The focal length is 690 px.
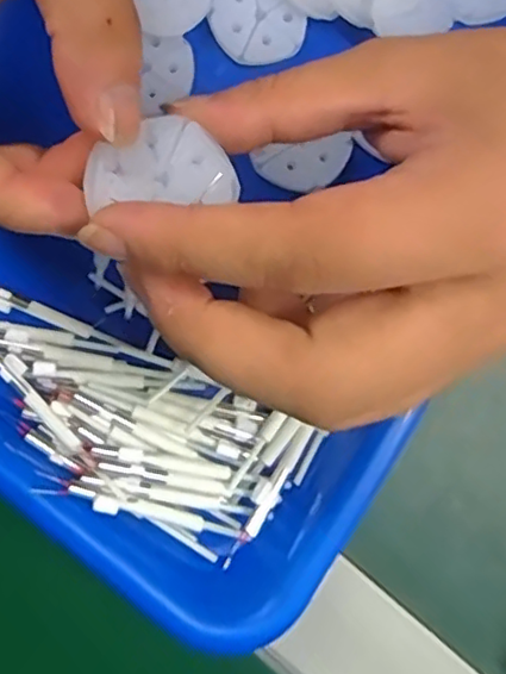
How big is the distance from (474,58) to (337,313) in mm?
77

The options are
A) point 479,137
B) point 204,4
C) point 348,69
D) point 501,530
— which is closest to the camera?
point 479,137

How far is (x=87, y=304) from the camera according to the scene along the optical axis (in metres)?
0.254

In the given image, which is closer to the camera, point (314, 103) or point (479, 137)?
point (479, 137)

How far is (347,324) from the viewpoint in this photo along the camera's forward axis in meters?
0.160

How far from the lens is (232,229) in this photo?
0.487 ft

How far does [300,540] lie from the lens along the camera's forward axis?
0.829 ft

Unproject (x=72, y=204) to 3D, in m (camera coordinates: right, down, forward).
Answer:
(-0.045, -0.032, 0.166)

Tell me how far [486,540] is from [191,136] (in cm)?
19.9

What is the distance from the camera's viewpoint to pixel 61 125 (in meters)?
0.218

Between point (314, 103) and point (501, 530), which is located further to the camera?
point (501, 530)

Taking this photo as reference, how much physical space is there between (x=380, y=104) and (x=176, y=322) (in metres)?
0.076

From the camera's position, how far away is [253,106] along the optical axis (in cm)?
17.7

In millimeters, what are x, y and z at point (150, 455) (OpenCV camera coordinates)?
(-35, 37, 245)

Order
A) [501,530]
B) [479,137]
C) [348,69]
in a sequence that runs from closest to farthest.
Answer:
1. [479,137]
2. [348,69]
3. [501,530]

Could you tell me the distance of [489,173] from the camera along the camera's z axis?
0.149 m

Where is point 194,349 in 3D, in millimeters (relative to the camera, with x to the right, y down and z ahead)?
(-14, 2, 164)

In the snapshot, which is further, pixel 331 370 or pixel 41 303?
pixel 41 303

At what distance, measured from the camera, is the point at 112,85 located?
154 millimetres

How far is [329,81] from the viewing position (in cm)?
17.5

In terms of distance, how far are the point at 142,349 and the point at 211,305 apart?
0.091 m

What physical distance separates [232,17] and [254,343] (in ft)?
0.510
